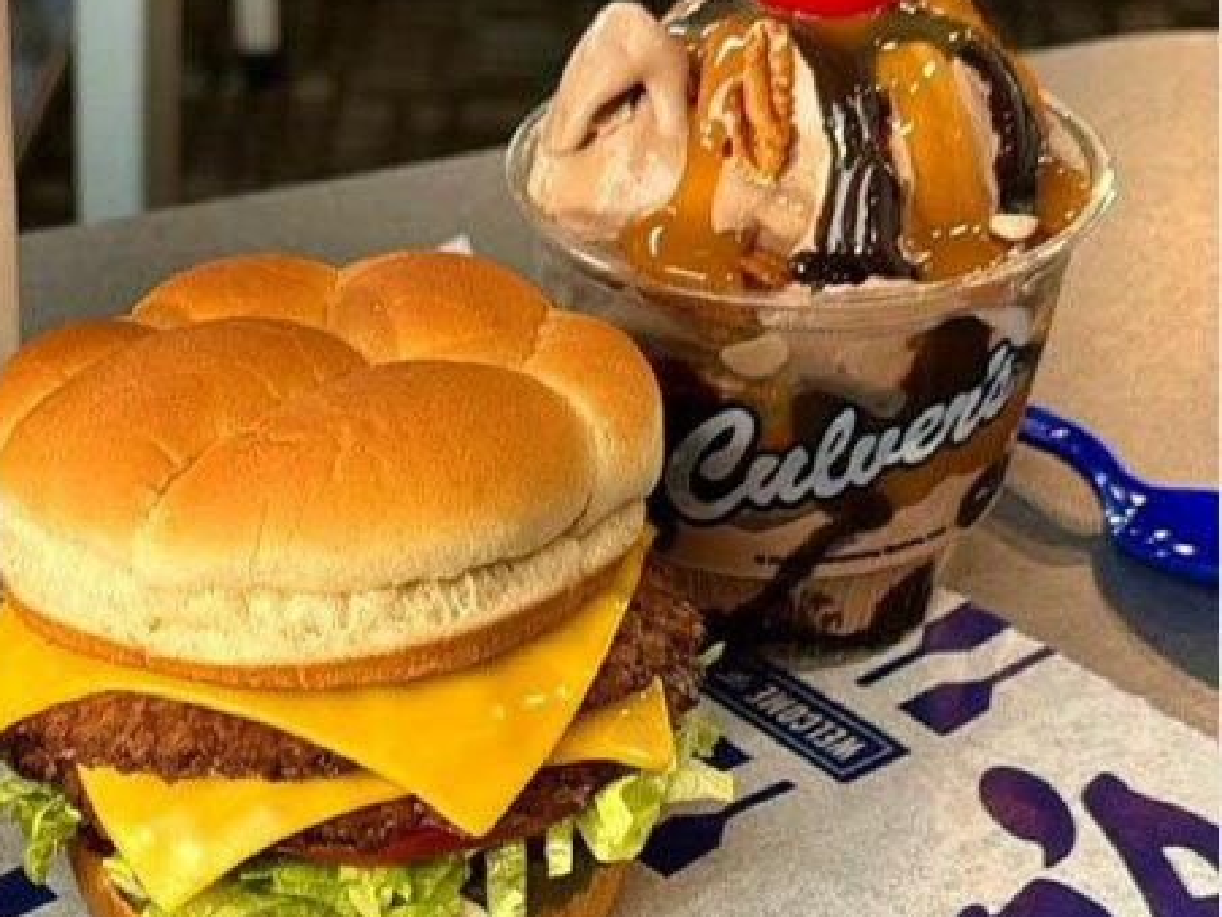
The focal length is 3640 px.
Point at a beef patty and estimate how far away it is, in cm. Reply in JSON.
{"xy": [287, 756], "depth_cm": 59.1}
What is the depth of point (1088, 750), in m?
0.655
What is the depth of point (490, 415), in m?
0.591
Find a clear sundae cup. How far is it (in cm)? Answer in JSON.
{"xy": [817, 258], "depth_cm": 64.2}
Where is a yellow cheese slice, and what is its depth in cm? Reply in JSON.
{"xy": [358, 720], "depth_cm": 58.8}
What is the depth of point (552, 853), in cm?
59.9
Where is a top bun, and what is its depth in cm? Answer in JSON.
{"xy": [317, 469], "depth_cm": 58.2}
